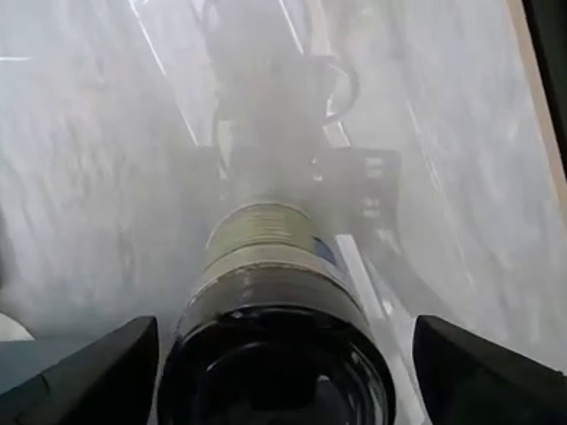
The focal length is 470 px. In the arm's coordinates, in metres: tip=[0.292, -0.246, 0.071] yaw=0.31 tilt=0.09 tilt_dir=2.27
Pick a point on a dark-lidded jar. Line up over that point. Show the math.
Dark-lidded jar: pixel (266, 255)
Going straight down, the gripper lands at: (291, 340)
Offset right in the image ≈ -0.006 m
Offset up in the image ≈ 0.019 m
Image right, in the arm's axes = (cos(yaw), sin(yaw)) = (cos(0.31), sin(0.31)) = (0.952, 0.305)
Image up, in the arm's axes = (-sin(yaw), cos(yaw)) = (-0.305, 0.952)
Move = offset right × image right + offset up × image up = -0.006 × (0.952, 0.305) + 0.019 × (-0.305, 0.952) = (-0.012, 0.016) m
New position = tip + move = (0.292, -0.246) + (-0.012, 0.016) = (0.280, -0.230) m
Length of the move = √((-0.012)² + 0.016²) = 0.02000 m
Lined up before the move (within 0.02 m)? 0.02000 ≥ 0.02, so no
